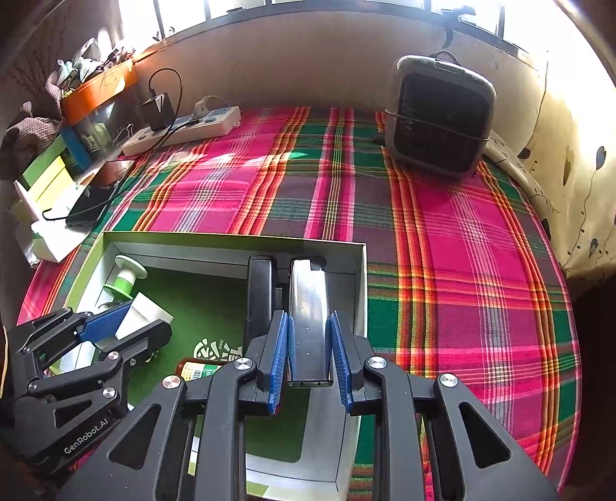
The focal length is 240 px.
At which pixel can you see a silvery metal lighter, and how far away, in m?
[308,320], 0.113 m

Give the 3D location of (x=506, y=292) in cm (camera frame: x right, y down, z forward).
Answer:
(17.0, 2.9, 14.7)

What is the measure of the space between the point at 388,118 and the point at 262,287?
22.3 cm

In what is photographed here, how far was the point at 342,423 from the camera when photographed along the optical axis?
0.363 feet

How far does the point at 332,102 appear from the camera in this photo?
1.220 ft

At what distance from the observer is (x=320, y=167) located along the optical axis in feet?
0.796

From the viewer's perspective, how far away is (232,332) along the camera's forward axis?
14.6 centimetres

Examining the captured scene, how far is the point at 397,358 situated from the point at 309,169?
7.91 inches

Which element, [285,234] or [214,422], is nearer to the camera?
[214,422]

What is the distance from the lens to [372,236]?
18.8 centimetres

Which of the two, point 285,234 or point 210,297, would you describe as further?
point 285,234

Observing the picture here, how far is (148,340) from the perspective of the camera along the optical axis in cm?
11.4

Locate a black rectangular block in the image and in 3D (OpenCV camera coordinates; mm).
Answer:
(261, 297), at (-26, 22, 132)

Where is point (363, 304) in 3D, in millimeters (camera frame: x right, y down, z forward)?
(30, 24, 121)

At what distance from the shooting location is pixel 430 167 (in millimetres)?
224

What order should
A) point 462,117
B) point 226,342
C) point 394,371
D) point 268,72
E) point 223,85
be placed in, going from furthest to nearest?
point 223,85, point 268,72, point 462,117, point 226,342, point 394,371

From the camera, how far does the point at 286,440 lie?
0.349 feet

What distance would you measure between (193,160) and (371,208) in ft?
0.805

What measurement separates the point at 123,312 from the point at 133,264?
1.53 inches
